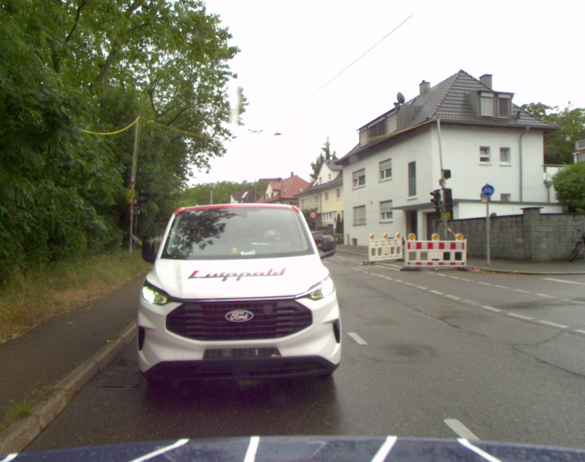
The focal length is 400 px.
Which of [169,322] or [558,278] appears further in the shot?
[558,278]

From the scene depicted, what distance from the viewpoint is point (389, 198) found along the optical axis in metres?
29.3

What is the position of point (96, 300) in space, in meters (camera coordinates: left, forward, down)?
(4.35, 8.54, 1.53)

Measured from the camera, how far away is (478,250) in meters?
17.8

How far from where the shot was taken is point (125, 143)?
16.2 metres

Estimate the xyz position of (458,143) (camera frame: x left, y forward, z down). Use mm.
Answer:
(-9724, 25214, -5199)

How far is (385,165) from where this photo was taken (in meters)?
29.9

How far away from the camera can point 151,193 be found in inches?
682

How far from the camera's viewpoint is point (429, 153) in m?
25.0

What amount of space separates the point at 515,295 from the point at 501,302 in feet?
3.39

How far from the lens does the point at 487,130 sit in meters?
25.8

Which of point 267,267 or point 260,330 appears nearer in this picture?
point 260,330

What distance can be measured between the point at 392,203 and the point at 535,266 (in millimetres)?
14568

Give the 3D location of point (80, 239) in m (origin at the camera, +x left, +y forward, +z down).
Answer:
(5.85, 10.56, 0.22)

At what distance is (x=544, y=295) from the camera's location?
1010 cm

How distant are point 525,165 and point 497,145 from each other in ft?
7.59

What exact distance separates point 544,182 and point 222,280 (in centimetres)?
2851

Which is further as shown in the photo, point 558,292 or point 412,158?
point 412,158

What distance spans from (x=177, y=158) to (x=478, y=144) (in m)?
20.1

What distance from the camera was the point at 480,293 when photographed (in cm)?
1040

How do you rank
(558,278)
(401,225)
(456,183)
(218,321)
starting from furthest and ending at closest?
(401,225), (456,183), (558,278), (218,321)

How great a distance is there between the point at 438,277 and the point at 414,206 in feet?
38.4

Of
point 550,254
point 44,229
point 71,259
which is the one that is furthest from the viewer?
point 550,254
